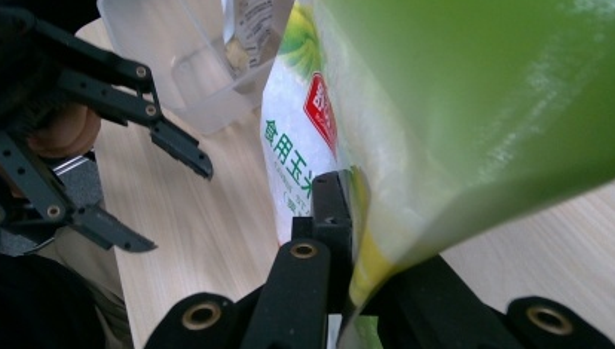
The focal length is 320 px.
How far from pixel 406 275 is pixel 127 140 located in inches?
13.52

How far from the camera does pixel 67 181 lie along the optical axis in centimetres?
116.3

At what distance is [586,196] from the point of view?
0.22 m

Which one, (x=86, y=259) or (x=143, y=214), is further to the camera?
(x=86, y=259)

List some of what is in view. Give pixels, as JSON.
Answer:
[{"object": "film", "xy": [352, 241]}]

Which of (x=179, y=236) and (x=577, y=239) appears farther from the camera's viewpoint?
(x=179, y=236)

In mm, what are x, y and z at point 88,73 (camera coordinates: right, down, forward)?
(-123, -57, 180)

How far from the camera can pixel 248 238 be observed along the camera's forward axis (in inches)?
10.21

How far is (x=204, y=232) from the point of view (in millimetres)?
270

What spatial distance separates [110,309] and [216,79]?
29.1cm

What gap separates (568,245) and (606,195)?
0.05m

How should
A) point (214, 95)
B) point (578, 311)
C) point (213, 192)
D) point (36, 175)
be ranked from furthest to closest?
point (213, 192) → point (214, 95) → point (578, 311) → point (36, 175)

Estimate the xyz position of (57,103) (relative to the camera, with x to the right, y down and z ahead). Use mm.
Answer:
(-133, -38, 170)

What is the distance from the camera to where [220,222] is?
0.890ft

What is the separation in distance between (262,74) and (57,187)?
17.1 cm

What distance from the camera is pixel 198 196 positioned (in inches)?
11.27

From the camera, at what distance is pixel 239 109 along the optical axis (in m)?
0.30

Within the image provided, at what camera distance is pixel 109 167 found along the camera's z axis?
32.1cm
